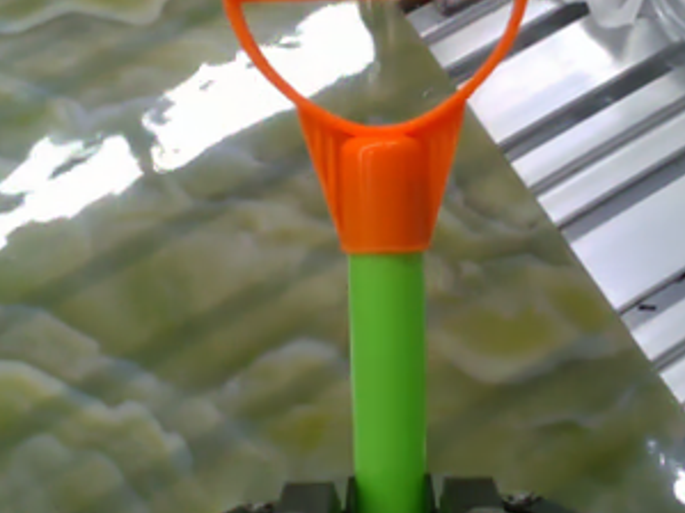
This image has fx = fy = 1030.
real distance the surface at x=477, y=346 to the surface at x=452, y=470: 4.4 centimetres.
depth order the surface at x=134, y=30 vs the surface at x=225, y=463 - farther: The surface at x=134, y=30.
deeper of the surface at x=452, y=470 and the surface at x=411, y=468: The surface at x=452, y=470.
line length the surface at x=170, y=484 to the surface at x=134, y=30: 18.3 centimetres.
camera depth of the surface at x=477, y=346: 37.1 centimetres.
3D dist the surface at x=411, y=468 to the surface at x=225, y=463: 21.6 centimetres.
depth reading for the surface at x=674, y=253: 38.0 centimetres.
